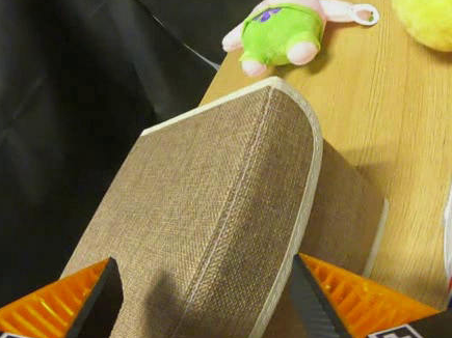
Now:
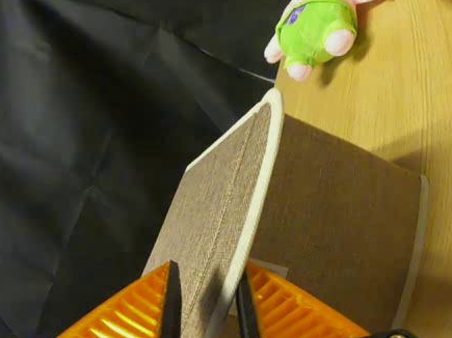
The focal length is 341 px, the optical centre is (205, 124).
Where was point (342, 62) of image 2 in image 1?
[296, 70]
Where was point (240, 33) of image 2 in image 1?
[197, 11]
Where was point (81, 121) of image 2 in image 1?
[13, 63]
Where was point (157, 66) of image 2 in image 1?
[104, 23]
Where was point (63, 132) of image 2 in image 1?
out of view
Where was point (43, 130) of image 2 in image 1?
out of view
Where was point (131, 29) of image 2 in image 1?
out of view
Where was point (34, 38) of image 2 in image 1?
out of view
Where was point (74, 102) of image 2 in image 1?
[12, 41]
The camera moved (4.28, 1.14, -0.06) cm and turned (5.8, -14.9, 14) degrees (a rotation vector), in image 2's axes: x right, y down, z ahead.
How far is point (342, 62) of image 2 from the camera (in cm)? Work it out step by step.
Same point in image 1: (296, 70)
Lens distortion: too large to triangulate
Depth by eye: about 50.4 cm
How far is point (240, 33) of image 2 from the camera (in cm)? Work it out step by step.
Same point in image 1: (197, 11)
Lens distortion: too large to triangulate
Depth by eye: about 105.9 cm
